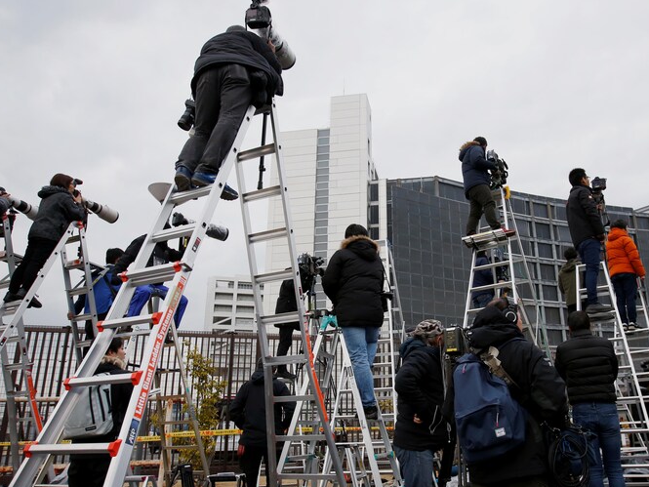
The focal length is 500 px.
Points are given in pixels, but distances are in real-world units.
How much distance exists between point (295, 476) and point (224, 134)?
290cm

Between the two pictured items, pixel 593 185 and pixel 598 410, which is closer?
pixel 598 410

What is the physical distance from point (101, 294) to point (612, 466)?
19.0ft

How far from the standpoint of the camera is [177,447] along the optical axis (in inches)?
270

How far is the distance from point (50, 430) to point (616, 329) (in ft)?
23.4

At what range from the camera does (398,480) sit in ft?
15.4

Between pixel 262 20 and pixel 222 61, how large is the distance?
2.21ft

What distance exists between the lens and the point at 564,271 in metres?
7.91

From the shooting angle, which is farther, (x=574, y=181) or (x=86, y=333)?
(x=574, y=181)

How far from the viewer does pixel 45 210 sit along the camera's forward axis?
537cm

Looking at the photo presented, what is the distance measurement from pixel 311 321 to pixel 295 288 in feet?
11.0

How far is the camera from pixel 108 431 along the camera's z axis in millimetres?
4008

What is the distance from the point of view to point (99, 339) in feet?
9.77

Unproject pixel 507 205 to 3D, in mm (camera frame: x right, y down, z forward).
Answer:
(3389, -704, 8906)

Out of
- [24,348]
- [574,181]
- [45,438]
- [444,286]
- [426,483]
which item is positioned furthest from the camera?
[444,286]

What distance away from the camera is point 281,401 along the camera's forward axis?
4.29 m

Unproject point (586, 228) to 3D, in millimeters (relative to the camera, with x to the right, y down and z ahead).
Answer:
(3765, -212, 6819)

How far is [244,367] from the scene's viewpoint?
11.7 metres

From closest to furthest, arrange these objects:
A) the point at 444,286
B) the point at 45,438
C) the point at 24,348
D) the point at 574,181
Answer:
the point at 45,438, the point at 24,348, the point at 574,181, the point at 444,286

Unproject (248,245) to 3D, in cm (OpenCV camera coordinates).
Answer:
(-62, 2, 426)

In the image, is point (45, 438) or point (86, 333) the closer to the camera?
point (45, 438)

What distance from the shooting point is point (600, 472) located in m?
4.61

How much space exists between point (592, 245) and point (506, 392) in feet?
15.0
